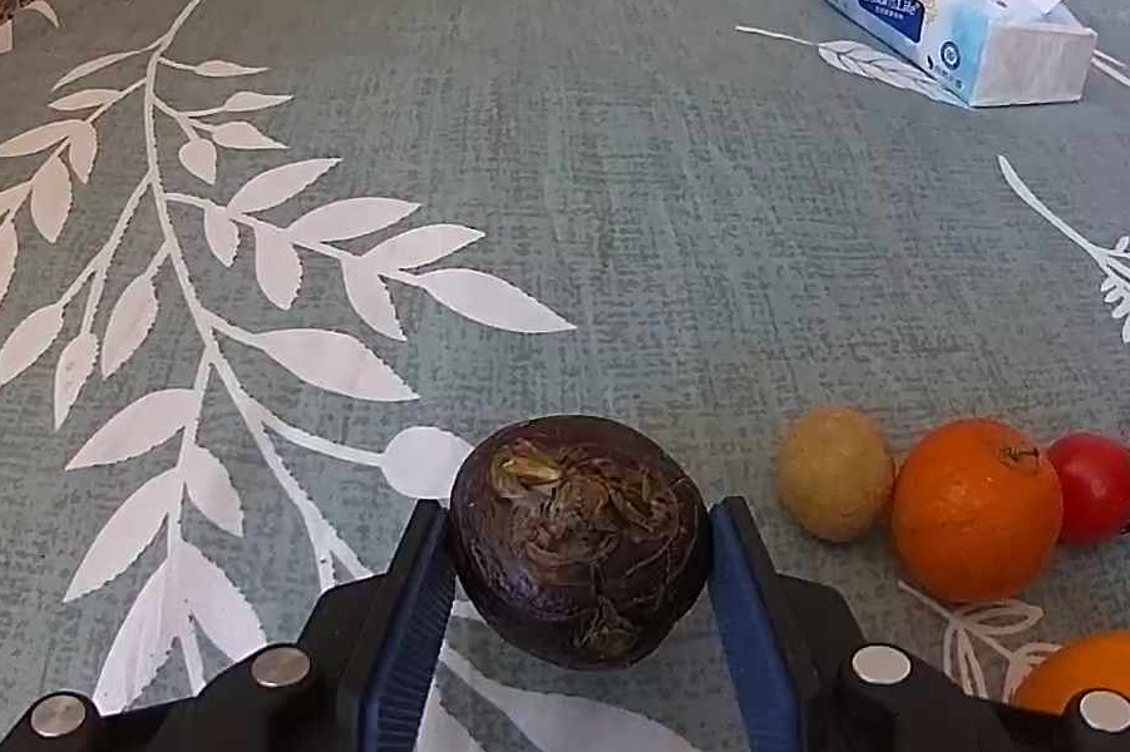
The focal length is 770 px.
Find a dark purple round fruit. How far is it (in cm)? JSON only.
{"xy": [580, 543], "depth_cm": 10.6}
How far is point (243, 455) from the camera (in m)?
0.16
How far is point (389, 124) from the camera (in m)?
0.25
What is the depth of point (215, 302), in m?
0.19
